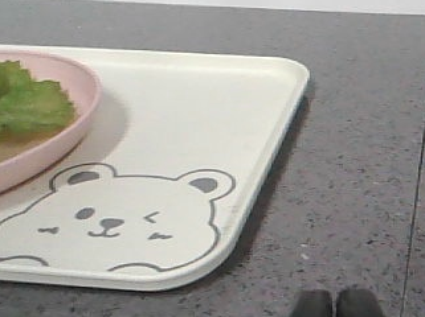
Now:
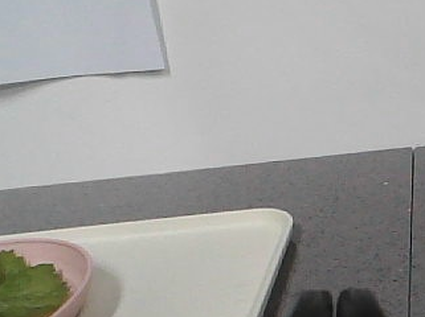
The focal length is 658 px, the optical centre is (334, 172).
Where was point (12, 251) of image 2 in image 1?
[17, 62]
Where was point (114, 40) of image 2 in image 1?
out of view
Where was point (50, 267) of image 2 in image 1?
[56, 85]
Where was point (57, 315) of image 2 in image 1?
[63, 135]
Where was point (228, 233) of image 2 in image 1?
[240, 77]
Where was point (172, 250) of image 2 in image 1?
[182, 86]
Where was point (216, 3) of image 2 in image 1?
out of view
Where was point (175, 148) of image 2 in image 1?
out of view
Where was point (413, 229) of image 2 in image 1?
out of view
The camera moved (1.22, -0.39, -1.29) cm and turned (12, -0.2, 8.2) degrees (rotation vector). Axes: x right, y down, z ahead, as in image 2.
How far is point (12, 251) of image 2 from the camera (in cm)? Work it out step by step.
Same point in image 1: (17, 62)
Lens distortion: small
With the camera's turn undone = (17, 62) rotated by (-12, 0.2, -8.2) degrees = (19, 246)
Disparity in x = 19 − 12 = 7 px, too small to triangulate
Depth ≈ 48.0 cm
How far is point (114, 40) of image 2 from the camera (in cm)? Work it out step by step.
Same point in image 1: out of view, so can't triangulate
Depth ≈ 67.5 cm
